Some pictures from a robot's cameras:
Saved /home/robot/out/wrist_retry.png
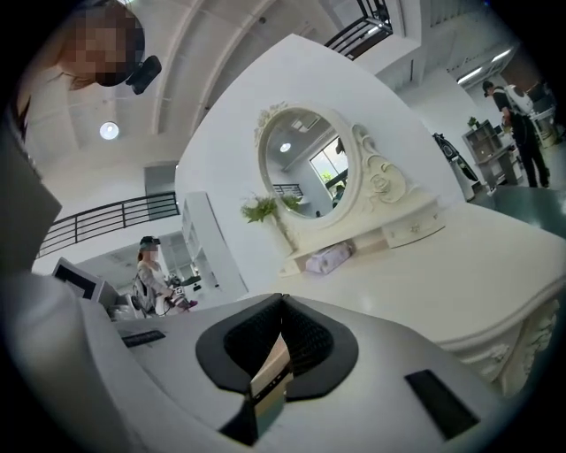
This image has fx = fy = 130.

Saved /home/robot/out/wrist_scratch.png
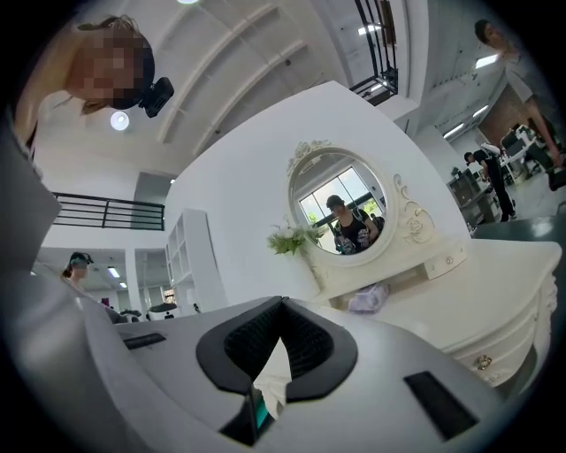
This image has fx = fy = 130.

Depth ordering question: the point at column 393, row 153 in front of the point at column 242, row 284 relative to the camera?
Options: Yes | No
Yes
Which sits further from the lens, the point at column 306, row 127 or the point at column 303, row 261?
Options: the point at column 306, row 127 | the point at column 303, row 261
the point at column 306, row 127
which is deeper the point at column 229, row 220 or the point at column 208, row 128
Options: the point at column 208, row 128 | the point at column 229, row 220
the point at column 208, row 128
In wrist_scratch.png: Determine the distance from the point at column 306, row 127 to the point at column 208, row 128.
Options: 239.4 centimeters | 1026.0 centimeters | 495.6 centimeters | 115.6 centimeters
495.6 centimeters
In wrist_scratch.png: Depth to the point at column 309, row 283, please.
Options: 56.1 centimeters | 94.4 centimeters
56.1 centimeters
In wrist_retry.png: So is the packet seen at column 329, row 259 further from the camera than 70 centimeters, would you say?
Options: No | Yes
No
